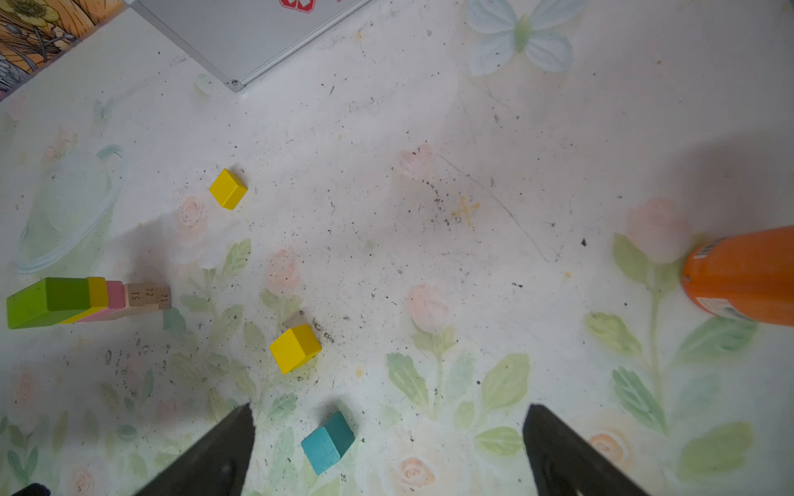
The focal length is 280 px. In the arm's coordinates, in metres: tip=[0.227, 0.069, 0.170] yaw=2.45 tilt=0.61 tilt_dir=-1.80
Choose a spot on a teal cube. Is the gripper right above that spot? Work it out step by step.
Teal cube: pixel (329, 442)
Where the gripper would land: (441, 335)
Offset right in the picture ~ -0.093 m
Offset up in the picture ~ -0.085 m
Picture right, in the arm's axes = (cos(yaw), sin(yaw)) = (cos(2.45), sin(2.45)) = (-0.770, 0.638)
Picture up, in the arm's axes = (-sin(yaw), cos(yaw)) = (-0.638, -0.770)
Move = offset right * picture right + offset up * picture up = -0.093 * (-0.770, 0.638) + (-0.085) * (-0.638, -0.770) = (0.126, 0.006) m
Goal = tip + move = (0.227, 0.069) + (0.126, 0.006) = (0.353, 0.075) m
Length of the move = sqrt(0.126**2 + 0.006**2) = 0.126 m
Lined up (within 0.02 m)? 0.126 >= 0.02, so no
